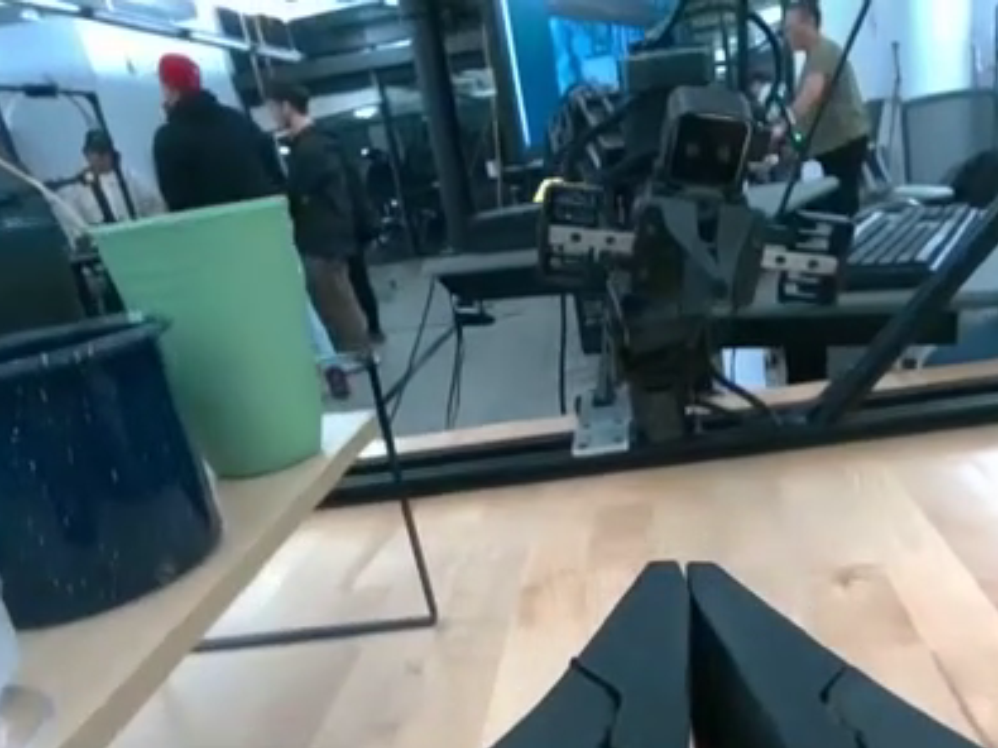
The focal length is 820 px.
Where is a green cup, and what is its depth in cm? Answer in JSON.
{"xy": [203, 264], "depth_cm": 34.8}
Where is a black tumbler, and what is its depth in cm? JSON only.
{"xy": [84, 483], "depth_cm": 26.9}
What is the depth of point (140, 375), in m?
0.28
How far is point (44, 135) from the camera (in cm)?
429.5
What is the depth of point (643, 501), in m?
0.65
